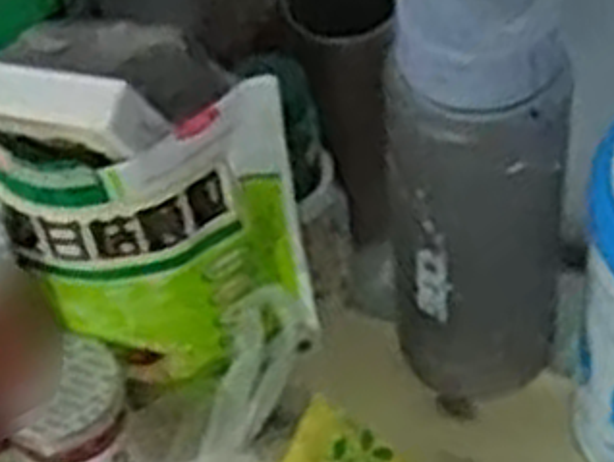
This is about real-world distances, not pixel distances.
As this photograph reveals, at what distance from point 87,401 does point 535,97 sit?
25.7cm

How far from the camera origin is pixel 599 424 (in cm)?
71.3

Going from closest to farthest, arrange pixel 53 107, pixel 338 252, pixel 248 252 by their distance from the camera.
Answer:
pixel 53 107, pixel 248 252, pixel 338 252

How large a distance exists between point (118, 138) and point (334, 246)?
0.21 metres

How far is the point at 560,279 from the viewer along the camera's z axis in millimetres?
780

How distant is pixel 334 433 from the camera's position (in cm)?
70.0

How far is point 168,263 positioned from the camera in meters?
0.69

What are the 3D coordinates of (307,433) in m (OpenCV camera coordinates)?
(0.000, 0.094, 0.692)

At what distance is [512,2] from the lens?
584mm

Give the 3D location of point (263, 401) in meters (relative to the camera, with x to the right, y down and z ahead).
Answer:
(-0.020, 0.077, 0.684)

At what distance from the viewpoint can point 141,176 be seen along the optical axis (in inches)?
25.29

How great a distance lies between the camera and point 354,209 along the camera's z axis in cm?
80.8

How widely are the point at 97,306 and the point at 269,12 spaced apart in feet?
0.55

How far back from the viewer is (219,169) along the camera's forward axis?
0.67m

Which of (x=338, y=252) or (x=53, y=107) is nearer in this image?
(x=53, y=107)

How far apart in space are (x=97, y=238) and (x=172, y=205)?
0.04m

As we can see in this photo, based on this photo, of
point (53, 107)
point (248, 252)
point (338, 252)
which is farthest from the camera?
point (338, 252)

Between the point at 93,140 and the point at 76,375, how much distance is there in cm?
13.7

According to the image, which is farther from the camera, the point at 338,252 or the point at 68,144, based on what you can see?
the point at 338,252

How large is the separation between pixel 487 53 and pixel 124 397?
0.27m

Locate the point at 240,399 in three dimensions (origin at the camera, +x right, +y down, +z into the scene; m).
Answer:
(-0.030, 0.077, 0.685)

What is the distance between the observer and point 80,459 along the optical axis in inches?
28.98
